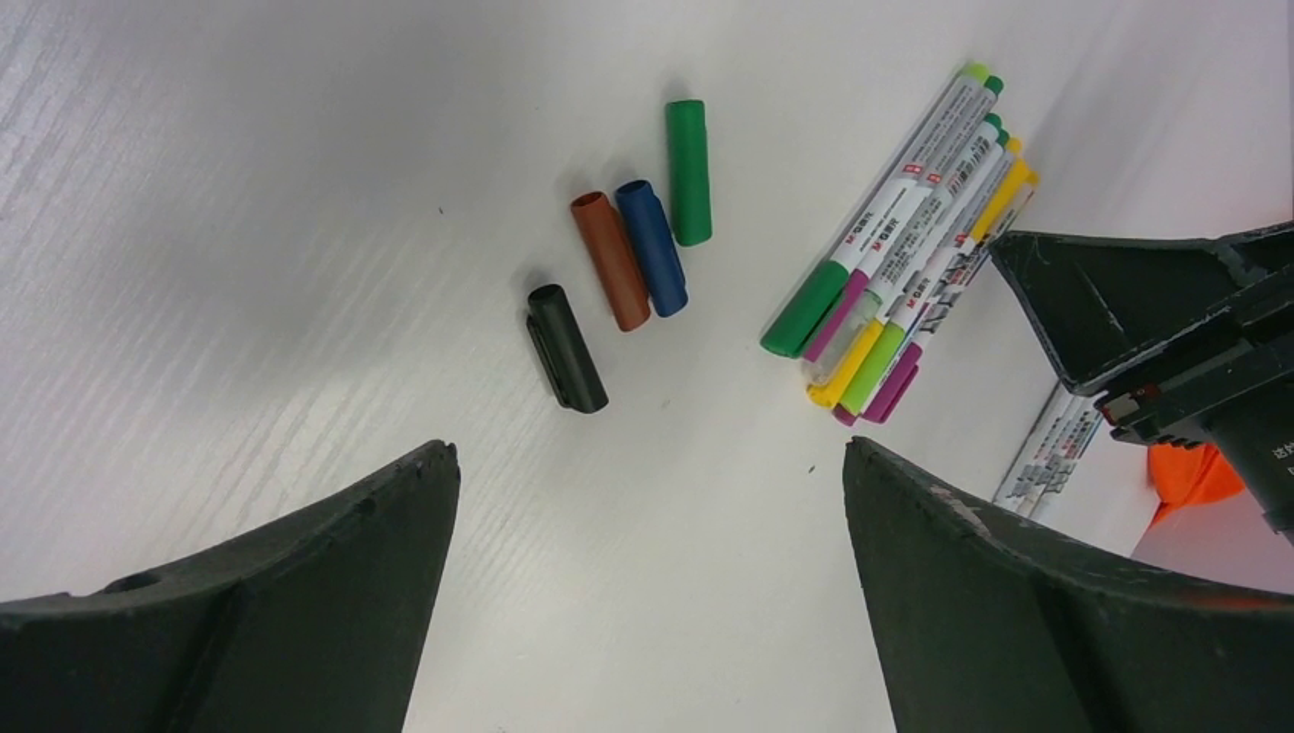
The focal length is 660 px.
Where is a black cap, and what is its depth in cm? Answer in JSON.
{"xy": [550, 321], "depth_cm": 18.9}
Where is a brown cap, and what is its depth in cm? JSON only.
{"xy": [600, 222], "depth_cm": 18.6}
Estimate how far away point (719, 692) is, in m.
0.320
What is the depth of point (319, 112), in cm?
14.7
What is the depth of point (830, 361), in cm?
26.4
